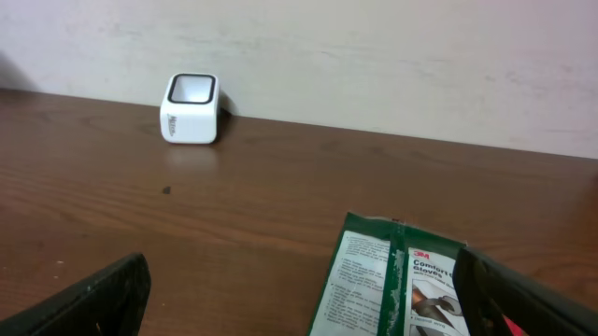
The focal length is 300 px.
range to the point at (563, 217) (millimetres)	416
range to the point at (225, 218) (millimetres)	359
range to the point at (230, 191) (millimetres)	405
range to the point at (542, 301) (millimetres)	64
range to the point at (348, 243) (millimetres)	323
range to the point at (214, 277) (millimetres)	288
